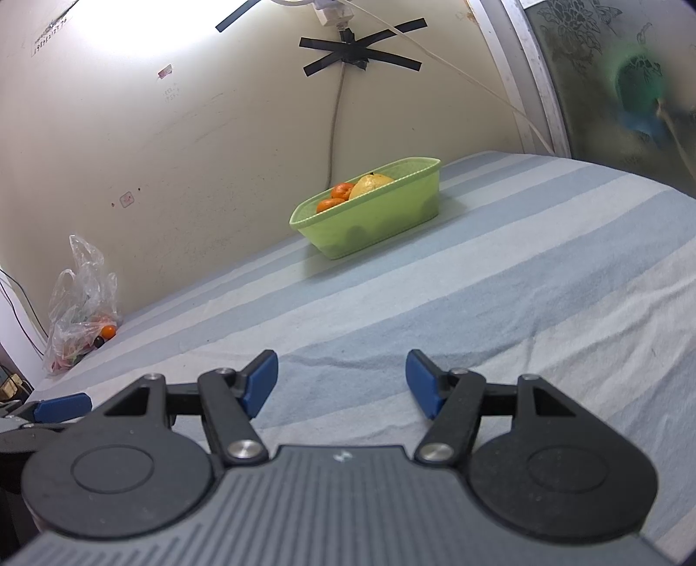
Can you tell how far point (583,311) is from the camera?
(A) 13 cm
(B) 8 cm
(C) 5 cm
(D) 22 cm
(A)
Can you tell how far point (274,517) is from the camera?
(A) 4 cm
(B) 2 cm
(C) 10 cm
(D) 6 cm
(A)
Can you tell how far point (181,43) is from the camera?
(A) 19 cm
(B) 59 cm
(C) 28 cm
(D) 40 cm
(D)
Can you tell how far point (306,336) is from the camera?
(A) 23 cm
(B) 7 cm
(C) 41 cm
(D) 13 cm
(A)
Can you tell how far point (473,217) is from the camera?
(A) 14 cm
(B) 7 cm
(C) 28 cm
(C)
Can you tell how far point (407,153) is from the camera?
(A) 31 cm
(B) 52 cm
(B)
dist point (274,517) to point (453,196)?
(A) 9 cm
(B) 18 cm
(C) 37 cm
(C)
